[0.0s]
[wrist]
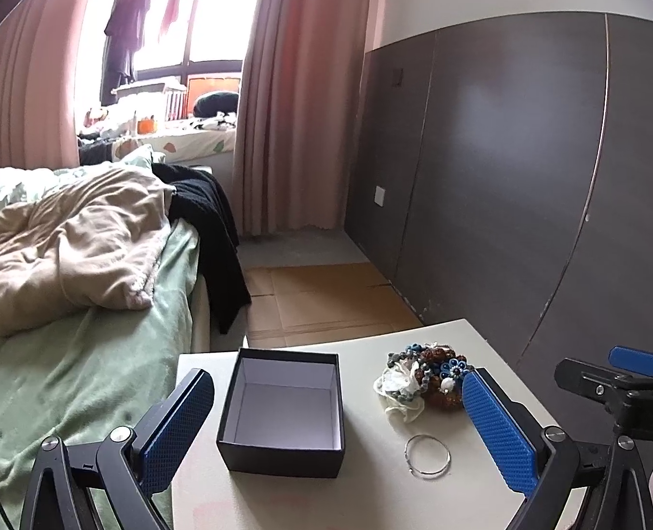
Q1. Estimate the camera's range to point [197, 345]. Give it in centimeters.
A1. 60.5

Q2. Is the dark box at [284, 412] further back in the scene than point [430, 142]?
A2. No.

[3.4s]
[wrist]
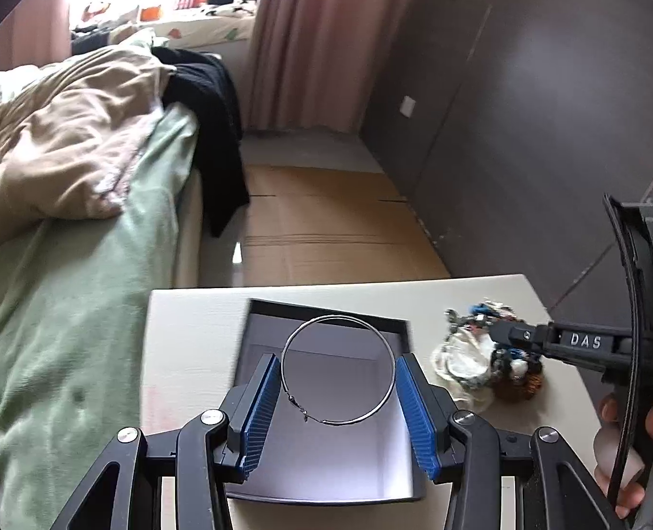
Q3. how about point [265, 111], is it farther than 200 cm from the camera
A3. No.

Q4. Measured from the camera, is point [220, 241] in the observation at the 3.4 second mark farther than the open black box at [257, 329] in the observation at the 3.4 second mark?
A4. Yes.

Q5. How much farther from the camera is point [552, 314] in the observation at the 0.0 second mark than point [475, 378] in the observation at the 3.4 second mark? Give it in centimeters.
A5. 37.3

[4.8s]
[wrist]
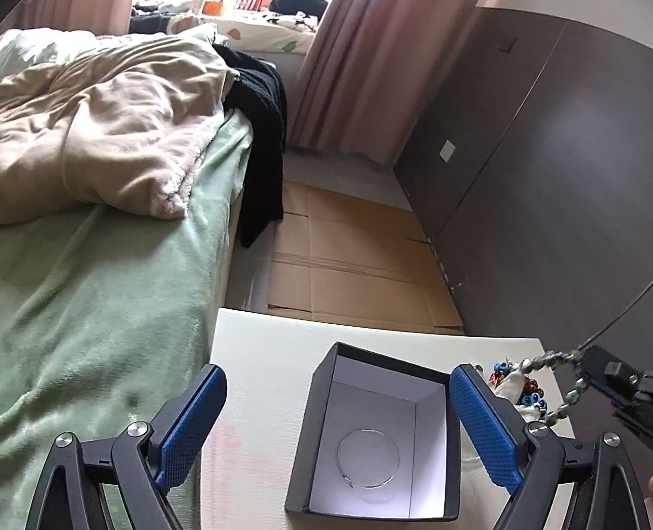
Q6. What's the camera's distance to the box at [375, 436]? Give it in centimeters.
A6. 20.9

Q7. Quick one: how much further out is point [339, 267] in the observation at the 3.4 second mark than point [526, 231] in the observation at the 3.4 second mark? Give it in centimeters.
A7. 25.2

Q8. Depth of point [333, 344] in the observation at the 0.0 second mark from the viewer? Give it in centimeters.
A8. 39.4

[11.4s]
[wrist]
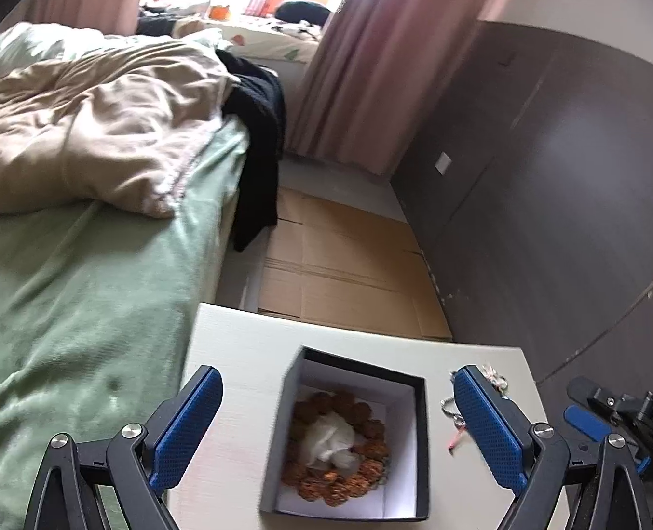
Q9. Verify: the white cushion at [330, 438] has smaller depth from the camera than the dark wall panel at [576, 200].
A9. Yes.

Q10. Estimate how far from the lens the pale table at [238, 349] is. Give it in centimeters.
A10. 24.1

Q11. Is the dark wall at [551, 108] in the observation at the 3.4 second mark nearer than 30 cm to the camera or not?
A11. No.

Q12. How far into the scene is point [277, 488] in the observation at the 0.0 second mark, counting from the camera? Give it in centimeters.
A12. 20.8

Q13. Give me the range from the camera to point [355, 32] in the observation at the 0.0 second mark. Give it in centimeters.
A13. 129.0

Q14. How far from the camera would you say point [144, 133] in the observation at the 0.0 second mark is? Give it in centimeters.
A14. 152.8

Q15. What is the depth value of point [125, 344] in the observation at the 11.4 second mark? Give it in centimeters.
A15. 20.0

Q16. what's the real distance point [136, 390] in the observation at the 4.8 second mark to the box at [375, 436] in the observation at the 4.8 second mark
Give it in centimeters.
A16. 19.3

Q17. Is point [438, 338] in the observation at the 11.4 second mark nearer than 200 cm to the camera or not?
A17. Yes.

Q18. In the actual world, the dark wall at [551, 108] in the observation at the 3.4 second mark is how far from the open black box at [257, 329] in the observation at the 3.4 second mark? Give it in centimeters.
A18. 84.6

